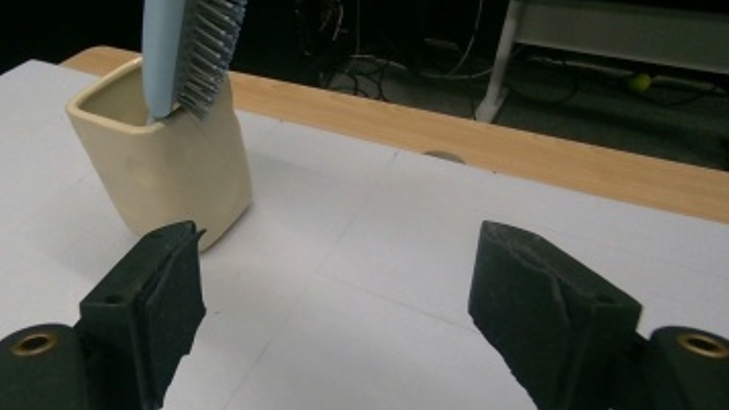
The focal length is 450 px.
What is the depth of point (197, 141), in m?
0.260
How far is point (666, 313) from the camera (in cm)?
25.3
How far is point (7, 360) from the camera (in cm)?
6.3
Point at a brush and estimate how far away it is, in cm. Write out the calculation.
Pixel: (192, 23)
Edge pixels: (143, 59), (231, 59)
Size in the image = 231 - 143 = 88 px
Real size ≈ 4.1 cm
Depth = focal length × real size / size in the image = 450 × 4.1 / 88 = 21.0 cm
